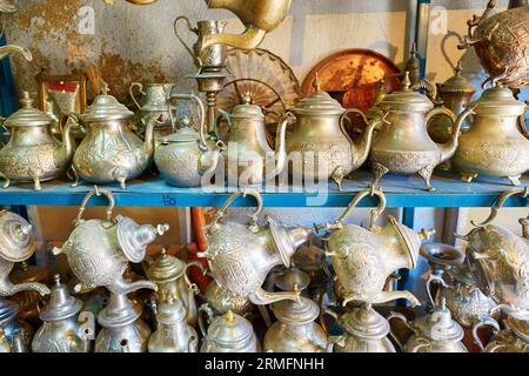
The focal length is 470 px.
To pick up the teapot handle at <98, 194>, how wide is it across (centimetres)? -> around 8.0 cm
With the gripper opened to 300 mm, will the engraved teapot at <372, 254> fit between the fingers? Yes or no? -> yes
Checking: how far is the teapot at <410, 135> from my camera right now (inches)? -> around 40.6 in
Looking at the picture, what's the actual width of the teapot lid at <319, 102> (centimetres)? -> around 9.3 cm
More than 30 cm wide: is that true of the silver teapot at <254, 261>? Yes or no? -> no
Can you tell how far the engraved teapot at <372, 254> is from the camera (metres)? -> around 0.988 m
